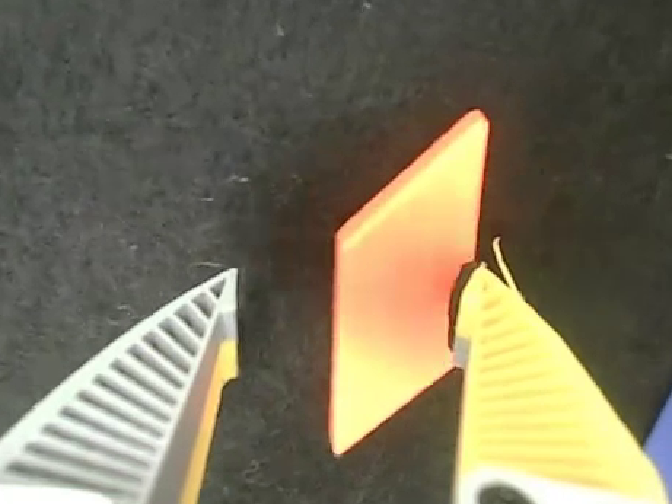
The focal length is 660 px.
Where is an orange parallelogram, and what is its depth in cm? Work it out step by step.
Location: (404, 248)
Opposite edges: (336, 274), (450, 287)
Size in the image = sqrt((450 - 336)^2 + (287 - 274)^2) = 115 px
Physical size ≈ 2.2 cm
Depth = focal length * physical size / size in the image = 660 * 2.2 / 115 = 12.6 cm
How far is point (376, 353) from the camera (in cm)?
12.9
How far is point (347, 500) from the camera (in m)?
0.153
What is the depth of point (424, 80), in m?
0.120
